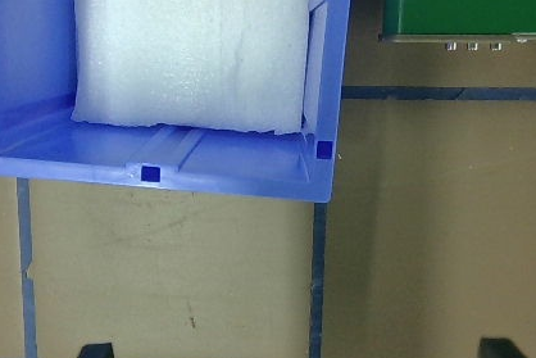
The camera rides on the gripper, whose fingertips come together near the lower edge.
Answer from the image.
In the wrist-mounted camera's frame, is an up or a down shift needed to point at the blue bin located at <27, 135>?
up
Tell me whether the blue bin located at <27, 135> sits left of the fingers.
yes
How much more forward travel do the fingers need to be level with the blue bin located at <27, 135> in millimetres?
210 millimetres
